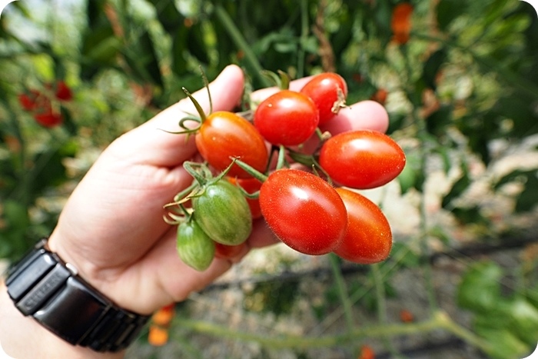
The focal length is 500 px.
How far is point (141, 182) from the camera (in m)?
0.235
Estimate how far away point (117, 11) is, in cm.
31.6
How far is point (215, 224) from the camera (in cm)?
17.9
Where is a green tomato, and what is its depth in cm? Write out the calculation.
Position in the image: (223, 213)
Opposite edges: (205, 187), (242, 242)
Apparent size = sqrt((242 - 205)**2 + (242 - 187)**2) = 66 px
Actual size ~ 2.4 cm
Distance = focal length * actual size / apparent size = 500 * 2.4 / 66 = 18.2 cm
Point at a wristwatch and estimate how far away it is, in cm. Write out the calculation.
Position in the image: (70, 303)
Opposite edges: (11, 267), (131, 341)
Apparent size = sqrt((131 - 11)**2 + (341 - 267)**2) = 141 px
Actual size ~ 7.0 cm
Distance = focal length * actual size / apparent size = 500 * 7.0 / 141 = 24.8 cm
